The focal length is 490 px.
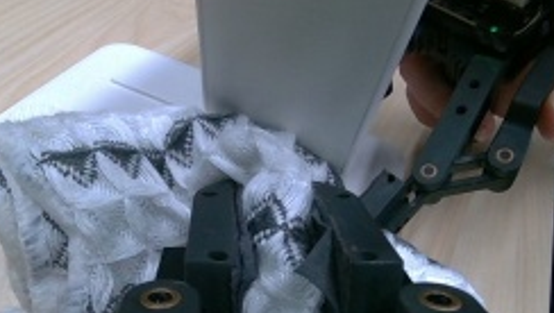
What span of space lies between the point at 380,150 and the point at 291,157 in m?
0.165

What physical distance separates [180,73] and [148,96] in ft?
0.086

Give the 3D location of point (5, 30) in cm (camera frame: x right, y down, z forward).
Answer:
(-15.9, -7.4, 28.1)

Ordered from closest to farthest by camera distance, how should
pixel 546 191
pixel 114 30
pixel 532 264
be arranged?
pixel 532 264 → pixel 546 191 → pixel 114 30

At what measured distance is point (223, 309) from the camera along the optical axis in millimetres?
75

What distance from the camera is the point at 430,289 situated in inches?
3.00

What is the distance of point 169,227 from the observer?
4.26 inches

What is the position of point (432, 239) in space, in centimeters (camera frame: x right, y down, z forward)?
(6.9, 3.8, 22.5)

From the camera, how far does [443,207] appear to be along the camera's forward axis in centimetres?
24.3

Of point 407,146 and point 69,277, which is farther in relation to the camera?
point 407,146

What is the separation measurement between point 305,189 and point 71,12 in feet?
0.868

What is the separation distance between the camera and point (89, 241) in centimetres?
9.8

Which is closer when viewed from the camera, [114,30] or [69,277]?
[69,277]

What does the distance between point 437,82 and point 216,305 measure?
16.2cm

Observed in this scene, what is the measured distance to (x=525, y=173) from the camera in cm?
27.6

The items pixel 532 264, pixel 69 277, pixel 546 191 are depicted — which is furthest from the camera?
pixel 546 191

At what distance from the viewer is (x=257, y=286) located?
0.086 m

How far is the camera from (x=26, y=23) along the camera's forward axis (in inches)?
11.43

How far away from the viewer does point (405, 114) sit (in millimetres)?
295

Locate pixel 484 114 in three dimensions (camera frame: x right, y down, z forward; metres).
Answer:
(0.072, -0.014, 0.180)

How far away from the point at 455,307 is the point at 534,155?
0.248 metres

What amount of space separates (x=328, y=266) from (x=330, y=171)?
3.4 centimetres

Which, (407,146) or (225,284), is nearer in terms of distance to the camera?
(225,284)
